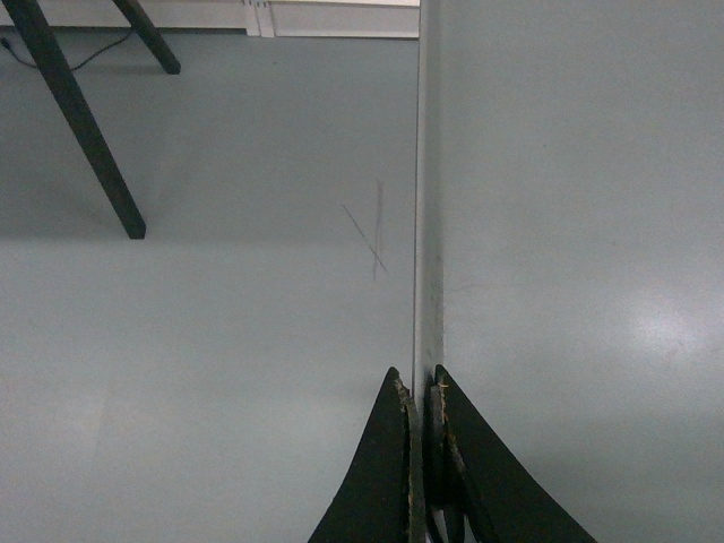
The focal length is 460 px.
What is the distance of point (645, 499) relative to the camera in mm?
94

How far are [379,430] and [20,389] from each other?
3.746 ft

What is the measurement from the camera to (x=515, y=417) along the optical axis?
10.8 centimetres

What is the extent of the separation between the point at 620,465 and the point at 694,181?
0.272 ft

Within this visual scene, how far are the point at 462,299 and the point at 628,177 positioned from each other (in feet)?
0.186

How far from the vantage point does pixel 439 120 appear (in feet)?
0.472

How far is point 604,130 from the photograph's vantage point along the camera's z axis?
0.418 ft

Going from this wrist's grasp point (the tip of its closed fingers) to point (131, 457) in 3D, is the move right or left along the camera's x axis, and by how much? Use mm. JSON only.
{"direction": "left", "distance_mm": 475}

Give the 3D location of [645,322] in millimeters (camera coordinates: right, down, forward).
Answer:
(67, 11, 111)

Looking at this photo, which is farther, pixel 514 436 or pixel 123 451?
pixel 123 451

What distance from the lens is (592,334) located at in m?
0.117

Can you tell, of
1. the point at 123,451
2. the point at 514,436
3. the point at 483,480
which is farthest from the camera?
the point at 123,451

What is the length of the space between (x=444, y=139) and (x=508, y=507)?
109 mm

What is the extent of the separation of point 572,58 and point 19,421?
45.05 inches

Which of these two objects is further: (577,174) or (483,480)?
(577,174)

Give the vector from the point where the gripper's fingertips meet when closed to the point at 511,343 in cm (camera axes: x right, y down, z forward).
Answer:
(2.6, -0.7, 1.3)

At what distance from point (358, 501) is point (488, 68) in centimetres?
12.6

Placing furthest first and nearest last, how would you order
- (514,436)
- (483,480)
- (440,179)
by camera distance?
(440,179), (514,436), (483,480)

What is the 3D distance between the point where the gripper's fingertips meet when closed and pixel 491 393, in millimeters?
23

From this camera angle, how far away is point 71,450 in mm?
885

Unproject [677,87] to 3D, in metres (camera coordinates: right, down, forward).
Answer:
(0.095, -0.060, 0.141)

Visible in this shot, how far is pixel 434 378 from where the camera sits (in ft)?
0.288

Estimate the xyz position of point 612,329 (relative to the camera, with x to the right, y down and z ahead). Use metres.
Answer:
(0.061, 0.013, 0.115)

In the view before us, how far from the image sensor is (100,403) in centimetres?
92.3

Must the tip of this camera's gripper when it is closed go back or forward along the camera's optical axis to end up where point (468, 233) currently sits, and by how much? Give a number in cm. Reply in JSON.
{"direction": "forward", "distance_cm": 2.3}

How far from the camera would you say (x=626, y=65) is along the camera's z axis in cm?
13.6
